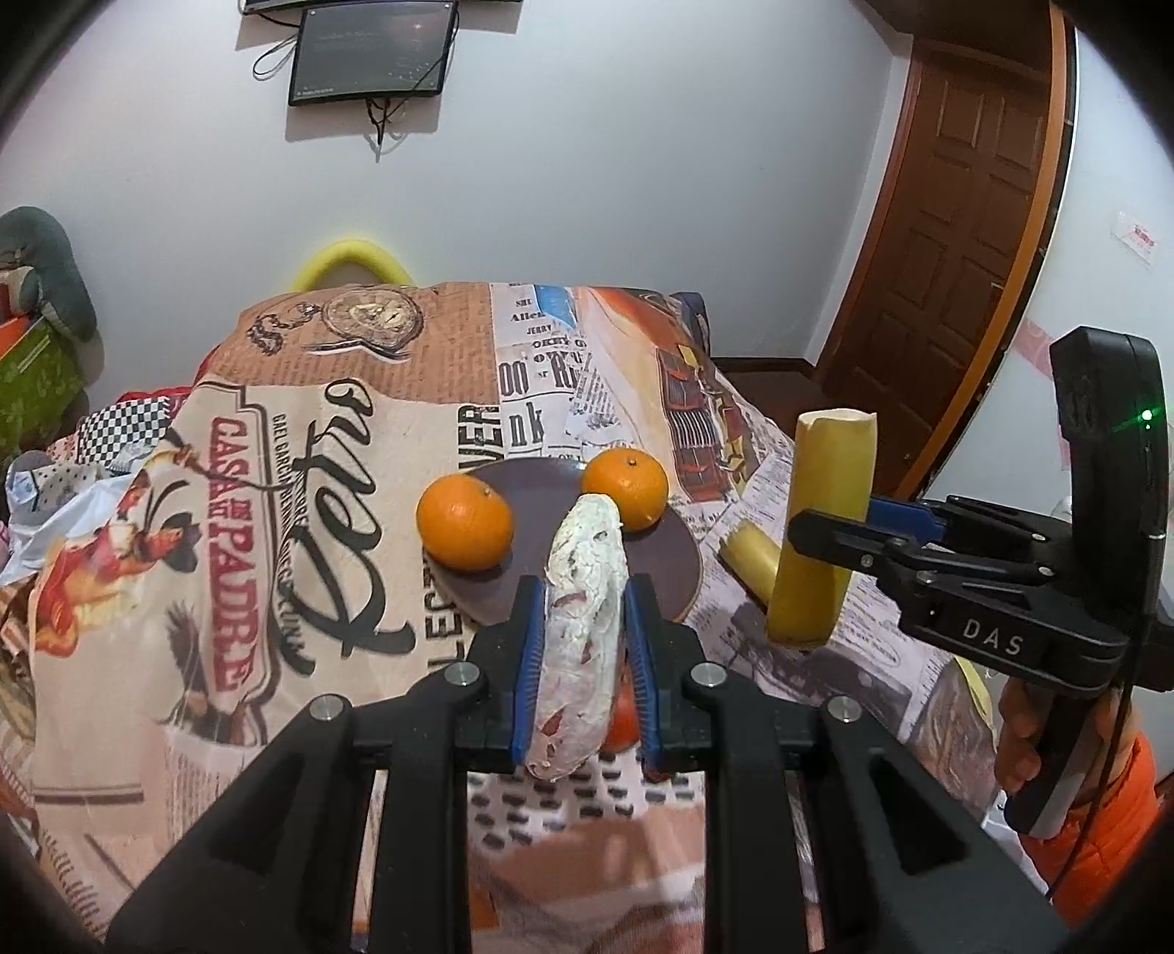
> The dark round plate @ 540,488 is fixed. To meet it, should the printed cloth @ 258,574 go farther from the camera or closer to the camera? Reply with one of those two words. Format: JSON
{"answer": "farther"}
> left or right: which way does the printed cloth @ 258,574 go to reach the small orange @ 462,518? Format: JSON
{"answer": "right"}
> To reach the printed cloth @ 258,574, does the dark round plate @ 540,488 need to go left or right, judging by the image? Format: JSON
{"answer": "left"}
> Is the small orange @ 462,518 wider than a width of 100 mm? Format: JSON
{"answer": false}
